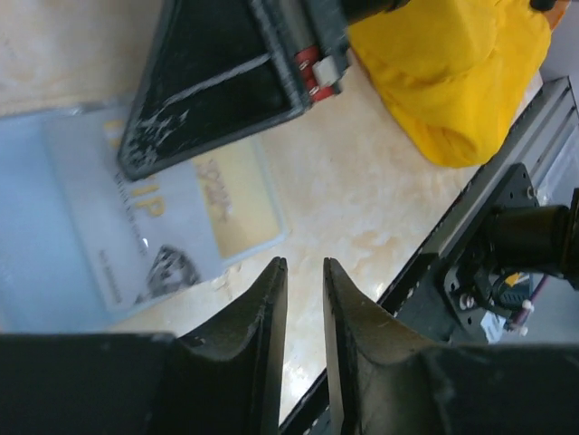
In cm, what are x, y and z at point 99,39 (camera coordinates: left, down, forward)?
(8.9, -8.3, 18.5)

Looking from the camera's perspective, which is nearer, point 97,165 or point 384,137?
point 97,165

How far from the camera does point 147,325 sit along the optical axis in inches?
7.59

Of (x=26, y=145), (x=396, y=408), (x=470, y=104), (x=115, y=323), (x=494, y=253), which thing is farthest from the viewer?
(x=494, y=253)

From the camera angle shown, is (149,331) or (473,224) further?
(473,224)

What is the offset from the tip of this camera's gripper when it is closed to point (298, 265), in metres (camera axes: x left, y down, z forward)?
(-0.001, 0.011, 0.098)

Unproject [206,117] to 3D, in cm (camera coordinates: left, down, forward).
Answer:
(3.3, -4.0, 15.6)

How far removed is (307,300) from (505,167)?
0.959 ft

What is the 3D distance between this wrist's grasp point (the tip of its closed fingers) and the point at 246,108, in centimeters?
6.6

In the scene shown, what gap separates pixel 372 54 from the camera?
265 millimetres

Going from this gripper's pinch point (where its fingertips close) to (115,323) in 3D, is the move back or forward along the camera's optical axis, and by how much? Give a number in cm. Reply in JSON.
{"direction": "forward", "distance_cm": 3.5}

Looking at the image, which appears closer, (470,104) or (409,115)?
(470,104)

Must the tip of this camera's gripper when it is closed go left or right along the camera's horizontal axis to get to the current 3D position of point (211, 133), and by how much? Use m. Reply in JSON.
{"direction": "left", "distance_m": 0.037}

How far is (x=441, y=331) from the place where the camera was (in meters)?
0.327

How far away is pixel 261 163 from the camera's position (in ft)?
0.763

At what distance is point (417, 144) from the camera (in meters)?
0.316

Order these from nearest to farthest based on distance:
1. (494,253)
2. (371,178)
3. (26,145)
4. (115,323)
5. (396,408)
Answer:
(396,408), (26,145), (115,323), (371,178), (494,253)

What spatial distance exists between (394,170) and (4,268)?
0.828 ft

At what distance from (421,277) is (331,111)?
15.2 cm

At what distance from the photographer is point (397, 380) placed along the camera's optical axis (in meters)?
0.042

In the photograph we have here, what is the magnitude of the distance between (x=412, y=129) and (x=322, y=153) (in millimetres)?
91

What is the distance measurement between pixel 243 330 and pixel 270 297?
0.021 metres

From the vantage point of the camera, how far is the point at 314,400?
9.85 inches

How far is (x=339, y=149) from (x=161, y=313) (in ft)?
0.512

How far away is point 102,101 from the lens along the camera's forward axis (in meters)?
0.185

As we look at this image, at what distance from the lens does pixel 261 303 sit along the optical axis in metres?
0.098

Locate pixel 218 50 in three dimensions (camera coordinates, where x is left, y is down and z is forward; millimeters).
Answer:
(27, -63, 148)
